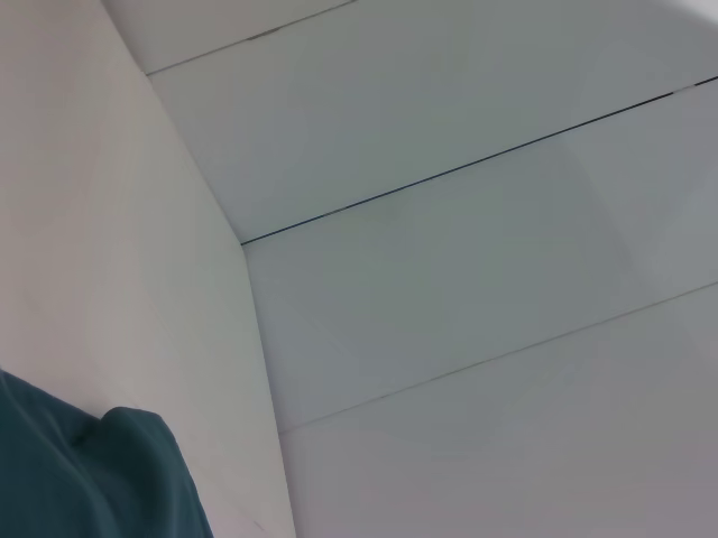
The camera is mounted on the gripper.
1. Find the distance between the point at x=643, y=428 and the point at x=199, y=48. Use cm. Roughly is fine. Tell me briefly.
The distance from the point at x=643, y=428 to the point at x=199, y=48 is 79 cm.
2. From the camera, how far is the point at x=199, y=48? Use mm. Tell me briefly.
The z-distance from the camera to the point at x=199, y=48 is 936 mm.
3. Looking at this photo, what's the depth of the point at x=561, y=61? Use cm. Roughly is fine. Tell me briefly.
In camera coordinates, the point at x=561, y=61 has a depth of 111 cm.
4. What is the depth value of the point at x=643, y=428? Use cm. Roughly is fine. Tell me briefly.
The camera sees the point at x=643, y=428 at a depth of 92 cm.
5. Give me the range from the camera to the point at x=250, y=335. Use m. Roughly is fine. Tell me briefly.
From where the picture was taken, the point at x=250, y=335 is about 1.07 m away.
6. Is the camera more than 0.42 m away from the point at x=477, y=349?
yes
